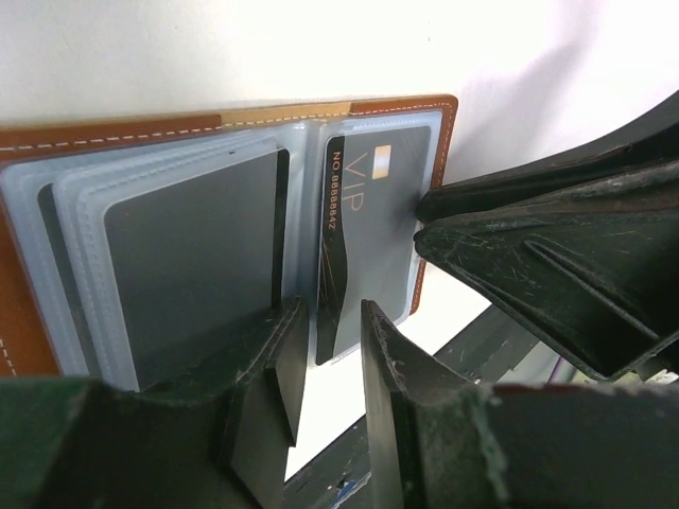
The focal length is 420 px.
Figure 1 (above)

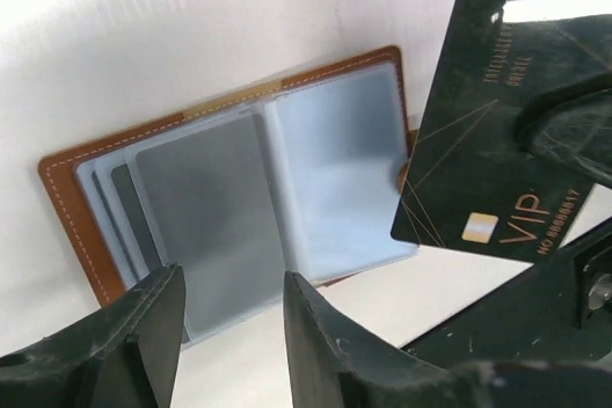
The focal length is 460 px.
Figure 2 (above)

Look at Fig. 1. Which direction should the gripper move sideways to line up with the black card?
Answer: Left.
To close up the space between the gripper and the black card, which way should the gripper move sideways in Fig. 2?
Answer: Right.
